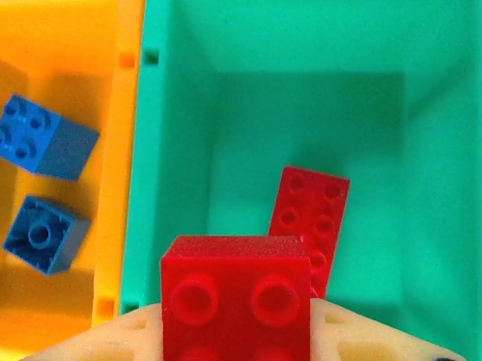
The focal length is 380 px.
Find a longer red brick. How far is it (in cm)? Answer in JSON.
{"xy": [312, 217], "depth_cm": 17.2}
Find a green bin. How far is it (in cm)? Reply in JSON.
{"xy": [191, 87], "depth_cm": 16.2}
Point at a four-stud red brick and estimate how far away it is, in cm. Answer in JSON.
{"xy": [237, 314], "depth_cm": 7.5}
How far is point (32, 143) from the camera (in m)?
0.183
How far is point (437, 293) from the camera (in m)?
0.139
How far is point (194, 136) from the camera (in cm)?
17.0
